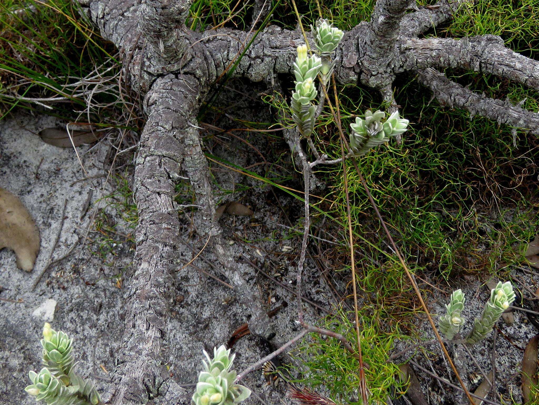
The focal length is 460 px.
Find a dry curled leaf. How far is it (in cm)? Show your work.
Position in the image: (64, 138)
Edges: (39, 136), (98, 138)
Size in the image = sqrt((98 - 39)**2 + (138 - 136)**2) = 59 px
Physical size ~ 6.9 cm
Distance from the camera = focal length * physical size / size in the image = 460 * 6.9 / 59 = 53.8 cm
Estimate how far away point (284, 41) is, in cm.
42.0
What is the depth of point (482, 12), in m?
0.435
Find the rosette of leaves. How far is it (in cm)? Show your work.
Position in the image: (305, 91)
Edges: (303, 135), (306, 47)
Size in the image = sqrt((306 - 303)**2 + (135 - 47)**2) = 88 px
Physical size ~ 5.3 cm
Distance from the camera = focal length * physical size / size in the image = 460 * 5.3 / 88 = 27.7 cm
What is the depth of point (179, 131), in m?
0.374
